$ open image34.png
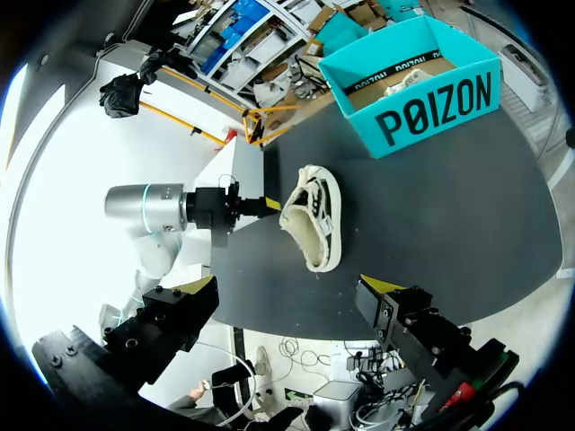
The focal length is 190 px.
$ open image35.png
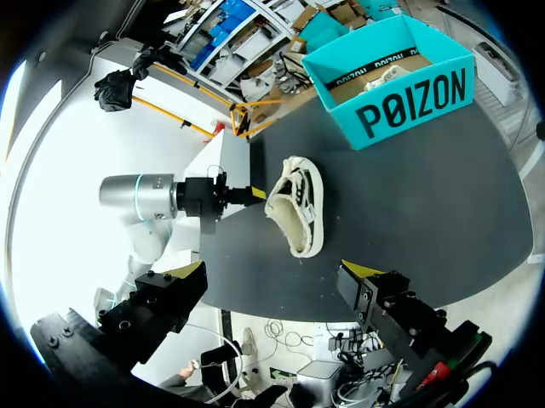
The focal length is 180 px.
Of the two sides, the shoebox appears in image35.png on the right.
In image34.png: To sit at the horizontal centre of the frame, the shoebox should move left.
